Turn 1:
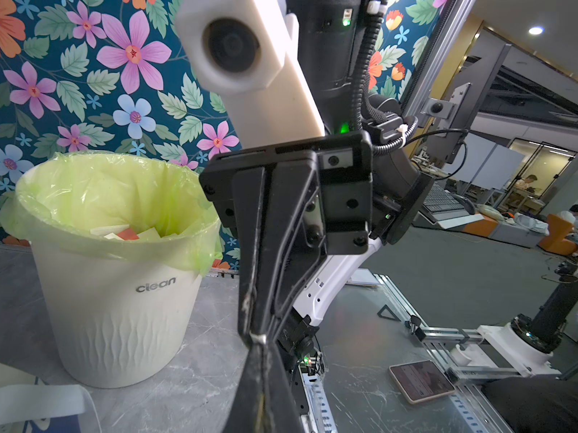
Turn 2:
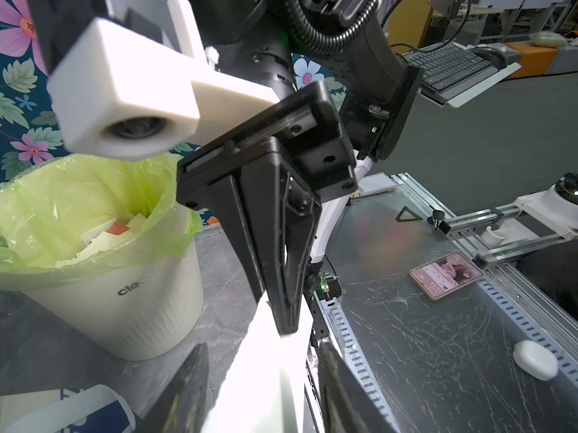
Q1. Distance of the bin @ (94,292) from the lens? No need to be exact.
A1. 28cm

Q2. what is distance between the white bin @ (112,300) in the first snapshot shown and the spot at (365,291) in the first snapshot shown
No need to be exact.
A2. 80cm

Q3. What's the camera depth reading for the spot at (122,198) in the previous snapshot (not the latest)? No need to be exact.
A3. 45cm

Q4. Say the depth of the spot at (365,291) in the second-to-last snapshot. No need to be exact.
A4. 90cm

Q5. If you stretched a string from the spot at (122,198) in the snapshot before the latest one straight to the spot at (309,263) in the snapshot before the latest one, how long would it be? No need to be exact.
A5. 46cm

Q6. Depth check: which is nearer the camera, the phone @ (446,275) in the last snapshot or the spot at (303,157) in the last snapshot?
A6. the spot at (303,157) in the last snapshot

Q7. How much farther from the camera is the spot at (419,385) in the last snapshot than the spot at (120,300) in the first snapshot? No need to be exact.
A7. 17cm

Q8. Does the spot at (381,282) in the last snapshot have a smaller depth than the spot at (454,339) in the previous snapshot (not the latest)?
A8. yes

